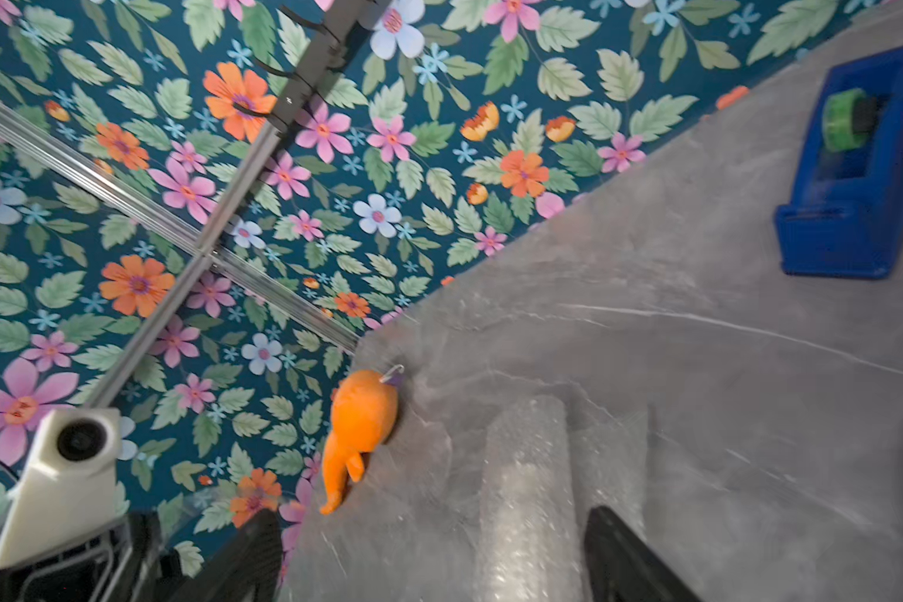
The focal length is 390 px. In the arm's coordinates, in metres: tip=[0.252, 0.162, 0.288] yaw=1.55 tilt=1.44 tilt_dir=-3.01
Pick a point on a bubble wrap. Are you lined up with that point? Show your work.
Bubble wrap: pixel (530, 560)
Where the gripper would land if lowered vertically: below the image
Gap right in the image ≈ -0.125 m
Gap up in the image ≈ 0.084 m
Image right, in the arm's axes = (cos(yaw), sin(yaw)) = (cos(1.55), sin(1.55)) = (0.021, 1.000)
Image up, in the arm's axes = (-sin(yaw), cos(yaw)) = (-1.000, 0.021)
Move = gap right × image right + gap up × image up = -0.125 × (0.021, 1.000) + 0.084 × (-1.000, 0.021) = (-0.087, -0.123) m
Goal = tip + move = (0.252, 0.162) + (-0.087, -0.123) = (0.165, 0.039) m
Length of the move = √((-0.087)² + (-0.123)²) = 0.151 m
Lined up (within 0.02 m)? 0.151 ≥ 0.02, so no
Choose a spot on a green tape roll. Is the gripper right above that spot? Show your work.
Green tape roll: pixel (842, 140)
Where the gripper would land if lowered vertically: below the image
Gap right in the image ≈ 0.207 m
Gap up in the image ≈ 0.249 m
Image right, in the arm's axes = (cos(yaw), sin(yaw)) = (cos(1.55), sin(1.55)) = (0.021, 1.000)
Image up, in the arm's axes = (-sin(yaw), cos(yaw)) = (-1.000, 0.021)
Move = gap right × image right + gap up × image up = 0.207 × (0.021, 1.000) + 0.249 × (-1.000, 0.021) = (-0.245, 0.212) m
Goal = tip + move = (0.252, 0.162) + (-0.245, 0.212) = (0.007, 0.374) m
Length of the move = √((-0.245)² + 0.212²) = 0.324 m
Lined up (within 0.02 m)? 0.324 ≥ 0.02, so no
